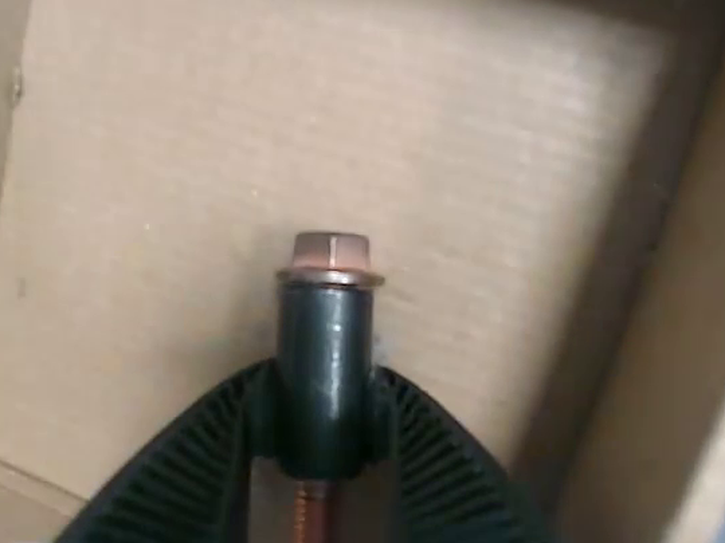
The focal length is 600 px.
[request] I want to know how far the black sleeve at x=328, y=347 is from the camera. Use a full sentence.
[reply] The distance from the camera to the black sleeve at x=328, y=347 is 0.117 m.
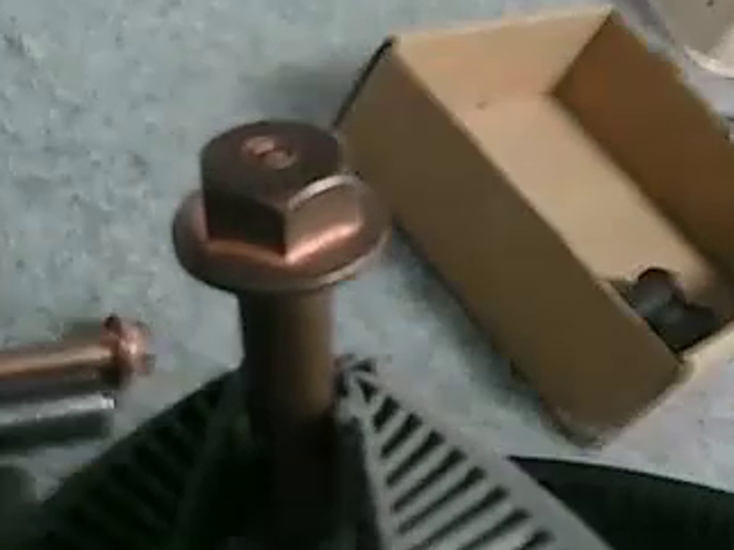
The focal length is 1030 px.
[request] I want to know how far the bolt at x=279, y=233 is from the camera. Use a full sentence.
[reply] The distance from the camera to the bolt at x=279, y=233 is 0.098 m.
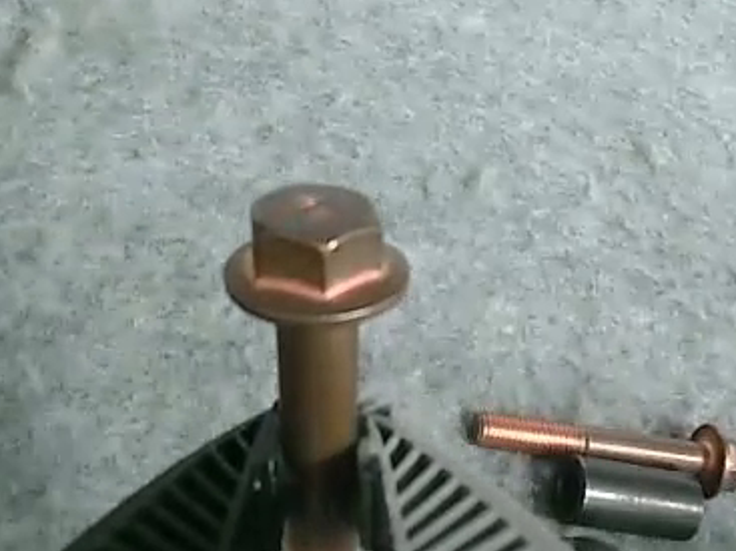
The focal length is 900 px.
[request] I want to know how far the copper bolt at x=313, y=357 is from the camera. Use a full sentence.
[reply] The distance from the camera to the copper bolt at x=313, y=357 is 0.115 m.
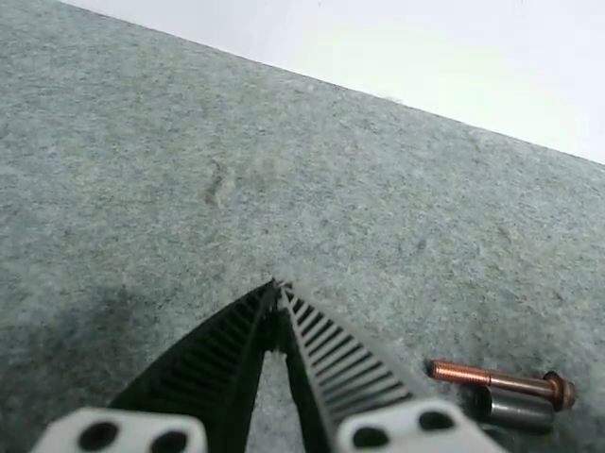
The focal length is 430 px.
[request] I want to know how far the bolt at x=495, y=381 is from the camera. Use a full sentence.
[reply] The distance from the camera to the bolt at x=495, y=381 is 0.217 m.
